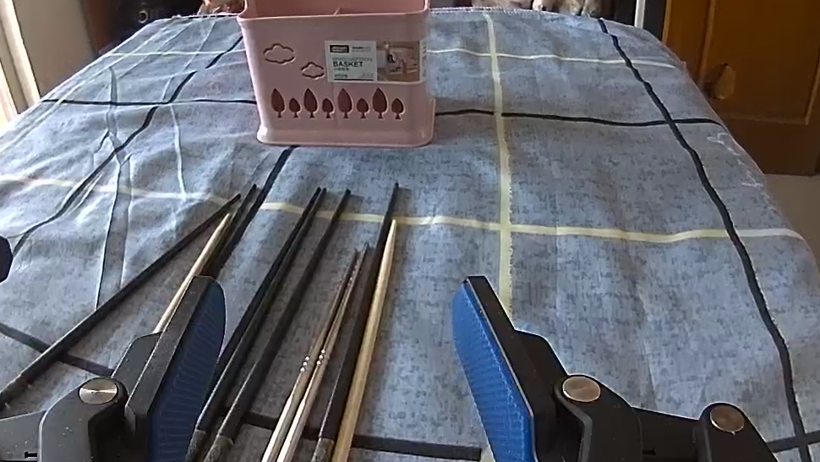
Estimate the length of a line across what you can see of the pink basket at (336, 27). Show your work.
True span: about 14.0 cm
Edge pixels: (246, 52), (425, 47)
Span in pixels = sqrt((425 - 246)^2 + (52 - 47)^2) = 179 px
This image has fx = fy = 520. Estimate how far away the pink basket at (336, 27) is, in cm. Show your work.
Depth = focal length * true span / span in pixels = 520 * 14.0 / 179 = 40.7 cm
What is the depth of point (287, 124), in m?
0.433
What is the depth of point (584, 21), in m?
0.638
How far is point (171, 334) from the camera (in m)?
0.092
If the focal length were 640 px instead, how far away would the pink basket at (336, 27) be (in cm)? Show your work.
Depth = focal length * true span / span in pixels = 640 * 14.0 / 179 = 50.1 cm
